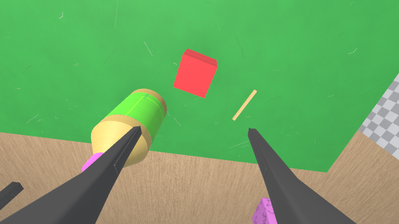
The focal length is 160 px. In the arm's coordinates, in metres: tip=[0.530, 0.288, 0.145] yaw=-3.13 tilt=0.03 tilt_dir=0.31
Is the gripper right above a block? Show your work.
Block: at (195, 72)
Spot straight below the gripper: (201, 80)
Offset right in the image ≈ -0.008 m
Offset up in the image ≈ 0.010 m
Image right, in the arm's axes = (cos(yaw), sin(yaw)) = (cos(-3.13), sin(-3.13)) = (-1.000, -0.012)
Image up, in the arm's axes = (-sin(yaw), cos(yaw)) = (0.012, -1.000)
Move = offset right * image right + offset up * image up = -0.008 * (-1.000, -0.012) + 0.010 * (0.012, -1.000) = (0.008, -0.010) m
Goal = tip + move = (0.530, 0.288) + (0.008, -0.010) = (0.538, 0.278) m
Distance to move = sqrt(0.008^2 + (-0.010)^2) = 0.013 m
Lined up (within 0.02 m)? 0.013 < 0.02, so yes
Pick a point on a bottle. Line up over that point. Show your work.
Bottle: at (127, 117)
Spot straight below the gripper: (201, 80)
Offset right in the image ≈ -0.082 m
Offset up in the image ≈ -0.029 m
Image right, in the arm's axes = (cos(yaw), sin(yaw)) = (cos(-3.13), sin(-3.13)) = (-1.000, -0.012)
Image up, in the arm's axes = (-sin(yaw), cos(yaw)) = (0.012, -1.000)
Move = offset right * image right + offset up * image up = -0.082 * (-1.000, -0.012) + (-0.029) * (0.012, -1.000) = (0.082, 0.030) m
Goal = tip + move = (0.530, 0.288) + (0.082, 0.030) = (0.612, 0.318) m
Distance to move = sqrt(0.082^2 + 0.030^2) = 0.087 m
Lined up to begin with (within 0.02 m)? 0.087 >= 0.02, so no
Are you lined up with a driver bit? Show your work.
Driver bit: at (244, 104)
Spot straight below the gripper: (201, 80)
Offset right in the image ≈ 0.065 m
Offset up in the image ≈ -0.050 m
Image right, in the arm's axes = (cos(yaw), sin(yaw)) = (cos(-3.13), sin(-3.13)) = (-1.000, -0.012)
Image up, in the arm's axes = (-sin(yaw), cos(yaw)) = (0.012, -1.000)
Move = offset right * image right + offset up * image up = 0.065 * (-1.000, -0.012) + (-0.050) * (0.012, -1.000) = (-0.066, 0.049) m
Goal = tip + move = (0.530, 0.288) + (-0.066, 0.049) = (0.464, 0.337) m
Distance to move = sqrt((-0.066)^2 + 0.049^2) = 0.082 m
Lined up (within 0.02 m)? 0.082 >= 0.02, so no
